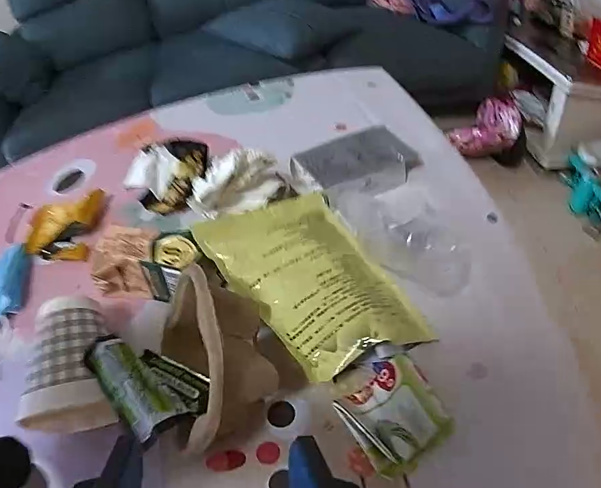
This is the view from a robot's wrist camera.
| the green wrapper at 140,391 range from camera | 0.200 m |
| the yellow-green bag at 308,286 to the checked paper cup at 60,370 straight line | 0.165 m |
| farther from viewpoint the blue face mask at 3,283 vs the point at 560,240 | the point at 560,240 |
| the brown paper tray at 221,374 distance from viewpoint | 0.171 m |
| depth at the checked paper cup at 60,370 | 0.214 m |
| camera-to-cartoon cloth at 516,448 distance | 0.214 m |
